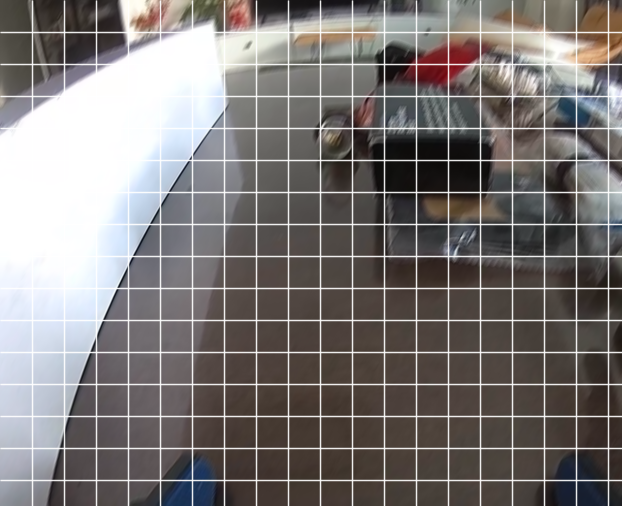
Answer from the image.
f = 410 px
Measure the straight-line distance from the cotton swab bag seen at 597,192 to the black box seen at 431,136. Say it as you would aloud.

eight centimetres

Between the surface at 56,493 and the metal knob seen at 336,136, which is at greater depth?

the metal knob seen at 336,136

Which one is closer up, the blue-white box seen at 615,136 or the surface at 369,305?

the surface at 369,305

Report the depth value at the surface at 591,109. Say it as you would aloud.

twenty-eight centimetres

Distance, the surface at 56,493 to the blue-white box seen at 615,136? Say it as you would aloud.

thirty-nine centimetres

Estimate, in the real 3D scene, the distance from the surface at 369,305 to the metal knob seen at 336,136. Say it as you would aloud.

thirteen centimetres

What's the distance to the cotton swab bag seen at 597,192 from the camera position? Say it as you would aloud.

fifteen centimetres

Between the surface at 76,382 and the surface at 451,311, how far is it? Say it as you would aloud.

sixteen centimetres

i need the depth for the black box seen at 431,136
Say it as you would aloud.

eighteen centimetres

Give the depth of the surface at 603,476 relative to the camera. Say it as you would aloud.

seven centimetres

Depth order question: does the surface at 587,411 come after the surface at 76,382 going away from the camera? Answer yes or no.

no

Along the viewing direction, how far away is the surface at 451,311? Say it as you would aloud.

fifteen centimetres

